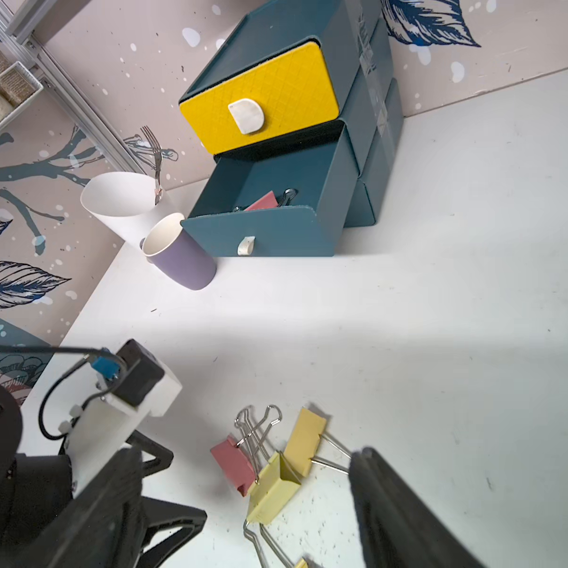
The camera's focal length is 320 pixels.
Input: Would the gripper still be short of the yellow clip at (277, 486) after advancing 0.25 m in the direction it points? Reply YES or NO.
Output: NO.
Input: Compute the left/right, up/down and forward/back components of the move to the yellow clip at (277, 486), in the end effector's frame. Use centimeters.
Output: 3 cm to the right, 18 cm down, 11 cm forward.
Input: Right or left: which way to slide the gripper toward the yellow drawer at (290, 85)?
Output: Right.
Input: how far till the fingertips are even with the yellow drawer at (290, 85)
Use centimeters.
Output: Around 30 cm.
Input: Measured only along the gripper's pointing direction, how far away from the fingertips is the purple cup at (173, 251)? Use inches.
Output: Around 14 in.
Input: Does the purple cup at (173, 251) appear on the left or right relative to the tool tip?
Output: Left.
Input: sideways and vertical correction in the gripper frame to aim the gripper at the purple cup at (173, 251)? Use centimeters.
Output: 10 cm to the left, 8 cm down.
